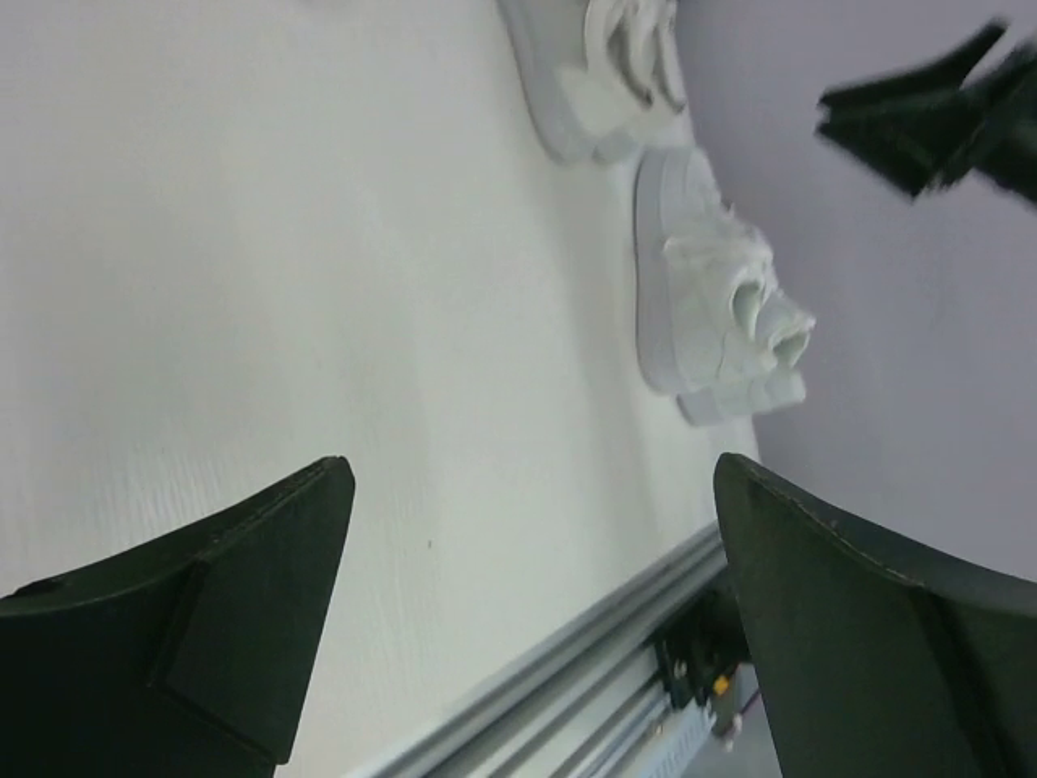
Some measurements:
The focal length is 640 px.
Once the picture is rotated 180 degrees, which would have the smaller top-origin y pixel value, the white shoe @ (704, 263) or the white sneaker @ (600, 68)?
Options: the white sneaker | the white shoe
the white shoe
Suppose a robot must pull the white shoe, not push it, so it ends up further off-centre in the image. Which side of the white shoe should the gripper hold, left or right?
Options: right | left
right
